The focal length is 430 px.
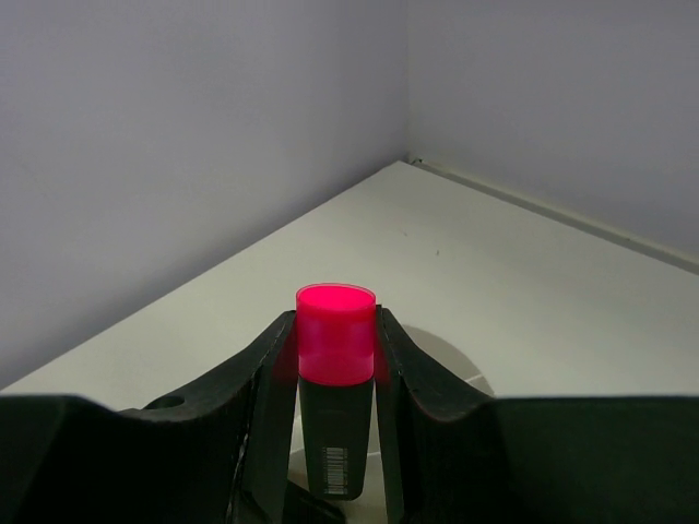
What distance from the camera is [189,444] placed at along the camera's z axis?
4.7cm

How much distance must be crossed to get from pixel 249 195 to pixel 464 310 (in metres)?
0.284

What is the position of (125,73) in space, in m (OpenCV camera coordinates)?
(-0.198, -0.168, 0.374)

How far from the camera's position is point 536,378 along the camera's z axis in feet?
1.134

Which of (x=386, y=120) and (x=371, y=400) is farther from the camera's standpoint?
(x=386, y=120)

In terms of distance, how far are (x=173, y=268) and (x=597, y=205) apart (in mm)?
500

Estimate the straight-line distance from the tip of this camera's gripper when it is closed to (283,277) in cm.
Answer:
33.1

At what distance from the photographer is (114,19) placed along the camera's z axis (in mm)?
351

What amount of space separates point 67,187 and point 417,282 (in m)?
0.339

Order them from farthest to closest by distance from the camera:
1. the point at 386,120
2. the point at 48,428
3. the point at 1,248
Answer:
the point at 386,120
the point at 1,248
the point at 48,428

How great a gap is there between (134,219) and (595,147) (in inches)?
19.72

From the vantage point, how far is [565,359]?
1.166 ft

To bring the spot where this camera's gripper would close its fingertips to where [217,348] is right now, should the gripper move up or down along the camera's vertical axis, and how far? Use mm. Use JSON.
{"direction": "down", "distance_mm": 59}

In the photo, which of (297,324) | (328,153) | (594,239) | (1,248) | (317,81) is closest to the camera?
(297,324)

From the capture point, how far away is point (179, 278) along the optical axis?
19.68 inches

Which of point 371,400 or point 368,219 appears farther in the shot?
point 368,219

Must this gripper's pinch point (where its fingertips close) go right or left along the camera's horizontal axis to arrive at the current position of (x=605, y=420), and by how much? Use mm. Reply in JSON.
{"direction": "right", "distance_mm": 24}

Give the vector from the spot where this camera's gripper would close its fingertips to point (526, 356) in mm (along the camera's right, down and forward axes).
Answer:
(153, 58, 213)

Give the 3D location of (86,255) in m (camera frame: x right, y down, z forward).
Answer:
(-0.258, -0.009, 0.417)

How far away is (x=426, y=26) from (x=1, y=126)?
0.478m

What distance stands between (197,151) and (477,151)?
36.9cm

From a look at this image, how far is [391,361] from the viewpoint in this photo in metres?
0.097

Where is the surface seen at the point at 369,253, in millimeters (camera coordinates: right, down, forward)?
(20, -13, 488)

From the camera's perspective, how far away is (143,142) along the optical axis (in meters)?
0.409

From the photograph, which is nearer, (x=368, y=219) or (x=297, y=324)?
(x=297, y=324)

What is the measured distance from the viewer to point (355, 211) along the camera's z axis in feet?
1.833

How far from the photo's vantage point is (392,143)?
2.166 feet
